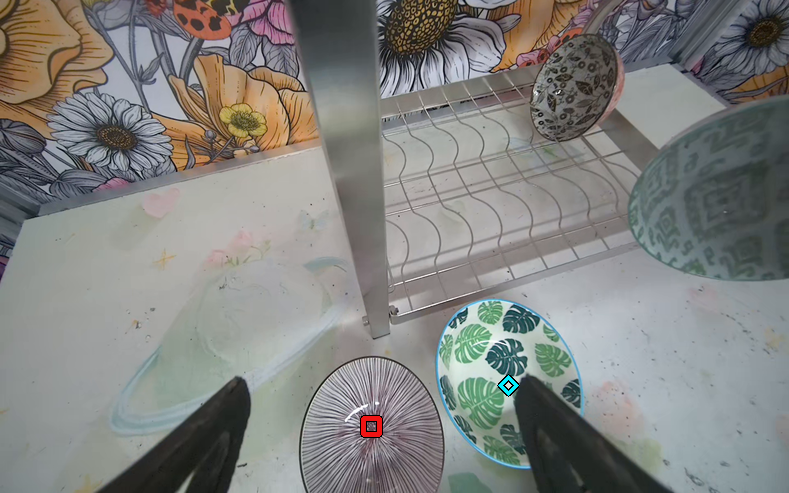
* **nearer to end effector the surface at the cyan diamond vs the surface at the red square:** the surface at the red square
